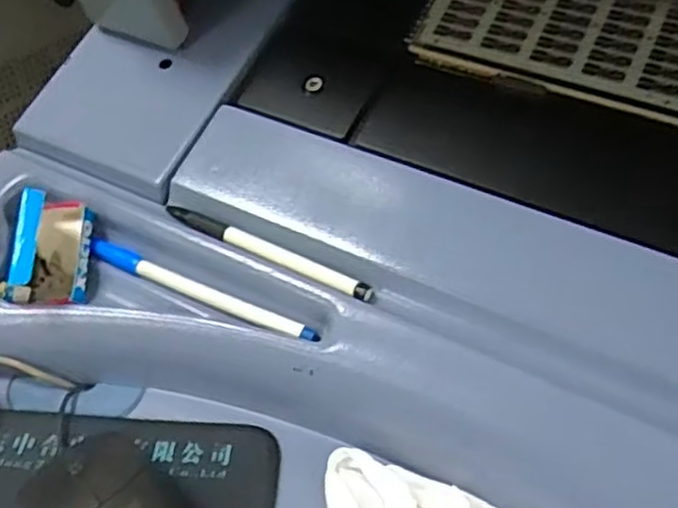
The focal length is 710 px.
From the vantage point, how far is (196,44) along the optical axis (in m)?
0.469

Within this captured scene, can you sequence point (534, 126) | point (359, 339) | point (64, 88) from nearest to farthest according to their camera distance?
point (359, 339) → point (534, 126) → point (64, 88)

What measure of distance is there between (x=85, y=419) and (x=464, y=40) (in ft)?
1.015

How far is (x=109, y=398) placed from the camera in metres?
0.407

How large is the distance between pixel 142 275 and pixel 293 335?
10.0cm

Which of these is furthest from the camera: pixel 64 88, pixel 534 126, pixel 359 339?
pixel 64 88

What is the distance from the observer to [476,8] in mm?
435

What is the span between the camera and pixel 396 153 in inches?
16.30

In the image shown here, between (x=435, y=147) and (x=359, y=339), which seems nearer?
(x=359, y=339)

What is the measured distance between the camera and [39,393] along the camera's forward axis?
414 millimetres

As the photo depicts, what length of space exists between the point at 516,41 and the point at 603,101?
6.5 centimetres

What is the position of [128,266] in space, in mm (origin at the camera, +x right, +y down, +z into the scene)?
(-122, 7, 411)

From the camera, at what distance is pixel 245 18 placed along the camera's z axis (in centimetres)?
47.3

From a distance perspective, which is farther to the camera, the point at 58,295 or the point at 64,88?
the point at 64,88

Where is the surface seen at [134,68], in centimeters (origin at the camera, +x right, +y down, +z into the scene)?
(-13.5, -12.2, 46.9)

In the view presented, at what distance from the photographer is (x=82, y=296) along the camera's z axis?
406 millimetres

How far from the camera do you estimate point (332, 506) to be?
0.356 metres

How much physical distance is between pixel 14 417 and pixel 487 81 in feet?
1.077

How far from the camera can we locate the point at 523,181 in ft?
1.328

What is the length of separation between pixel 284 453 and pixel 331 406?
36 mm

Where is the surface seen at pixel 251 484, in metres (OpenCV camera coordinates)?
(-0.045, 0.119, 0.366)

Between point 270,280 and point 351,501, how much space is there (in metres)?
0.122
